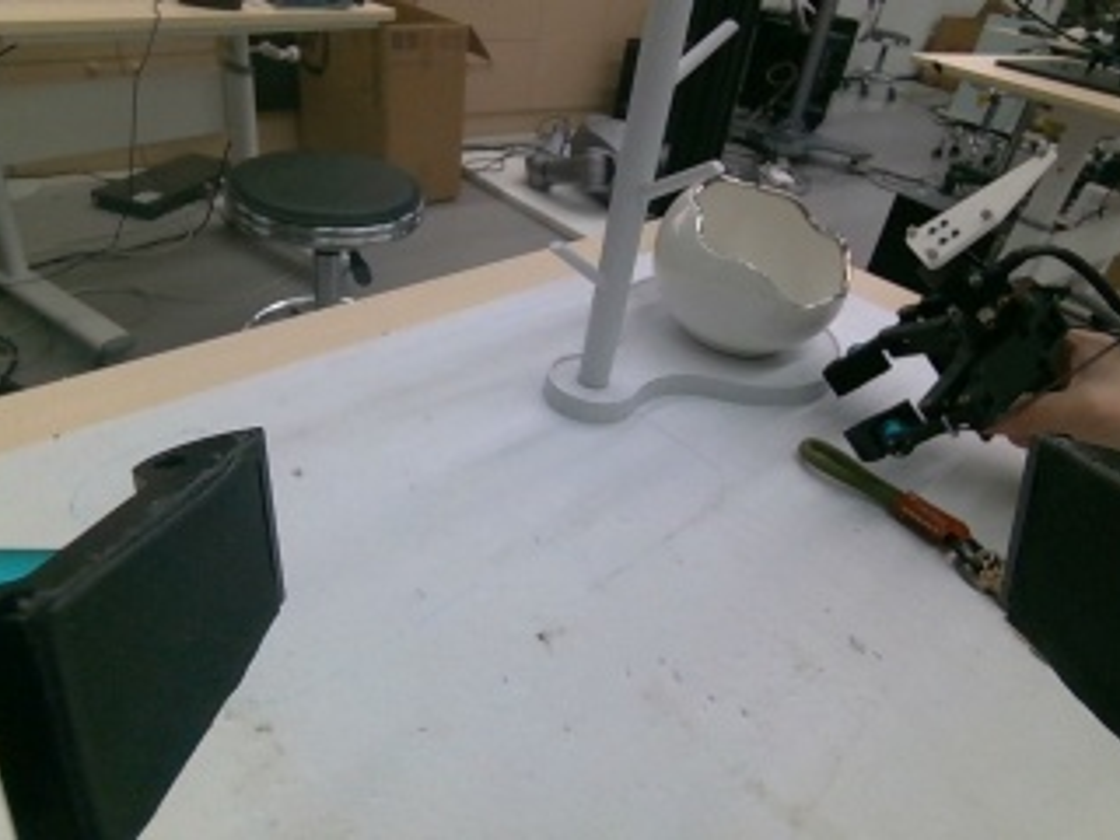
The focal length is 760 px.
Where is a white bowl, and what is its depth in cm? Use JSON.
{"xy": [782, 299], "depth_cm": 46.9}
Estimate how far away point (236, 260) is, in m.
1.913
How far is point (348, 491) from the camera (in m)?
0.382
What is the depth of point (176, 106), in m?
1.855
